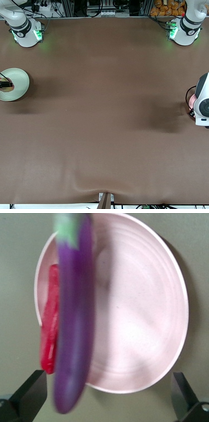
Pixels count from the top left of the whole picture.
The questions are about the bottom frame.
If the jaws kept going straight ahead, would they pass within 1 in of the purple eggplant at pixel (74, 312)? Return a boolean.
False

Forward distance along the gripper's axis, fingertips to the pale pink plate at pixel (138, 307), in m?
Approx. 0.068 m.

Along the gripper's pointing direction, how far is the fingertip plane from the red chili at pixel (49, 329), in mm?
Approx. 84 mm.

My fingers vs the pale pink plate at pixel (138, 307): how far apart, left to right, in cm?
Right: 2.7 cm.

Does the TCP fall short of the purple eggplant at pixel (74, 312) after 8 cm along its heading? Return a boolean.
False

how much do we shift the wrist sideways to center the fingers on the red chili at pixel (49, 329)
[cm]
Left: 7.5 cm.

